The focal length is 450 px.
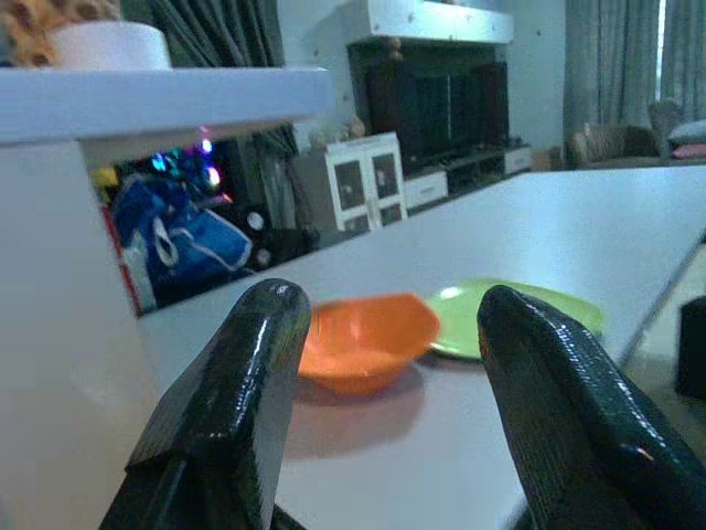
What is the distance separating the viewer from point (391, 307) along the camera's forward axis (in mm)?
475

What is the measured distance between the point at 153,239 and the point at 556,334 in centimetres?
91.9

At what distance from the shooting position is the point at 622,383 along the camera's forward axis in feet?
0.21

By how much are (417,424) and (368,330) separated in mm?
121

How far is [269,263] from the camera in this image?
1.08 meters

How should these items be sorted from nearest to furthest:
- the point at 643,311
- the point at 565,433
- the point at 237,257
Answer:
the point at 565,433, the point at 643,311, the point at 237,257

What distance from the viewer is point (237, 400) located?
63 mm

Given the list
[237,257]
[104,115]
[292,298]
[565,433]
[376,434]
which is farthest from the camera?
[237,257]

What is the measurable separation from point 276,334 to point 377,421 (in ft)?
1.09

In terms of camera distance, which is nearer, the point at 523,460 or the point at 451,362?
the point at 523,460

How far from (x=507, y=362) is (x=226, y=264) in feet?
3.10

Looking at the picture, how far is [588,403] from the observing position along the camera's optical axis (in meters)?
0.06

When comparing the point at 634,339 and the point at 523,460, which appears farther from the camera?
the point at 634,339

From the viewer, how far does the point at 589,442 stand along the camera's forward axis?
5.9cm

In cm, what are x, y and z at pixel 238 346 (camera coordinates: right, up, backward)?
(-1.8, -1.3, -7.2)

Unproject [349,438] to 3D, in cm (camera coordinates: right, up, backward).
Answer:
(-0.4, -14.4, -37.2)

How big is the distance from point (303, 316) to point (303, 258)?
0.88 meters

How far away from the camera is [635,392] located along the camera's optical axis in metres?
0.06

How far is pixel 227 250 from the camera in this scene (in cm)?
98.0

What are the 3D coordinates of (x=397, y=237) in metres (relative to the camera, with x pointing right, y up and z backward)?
(0.095, 0.059, -0.993)

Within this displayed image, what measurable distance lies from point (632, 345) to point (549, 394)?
1.442 ft

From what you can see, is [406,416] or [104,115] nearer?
[104,115]

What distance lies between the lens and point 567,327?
76 millimetres
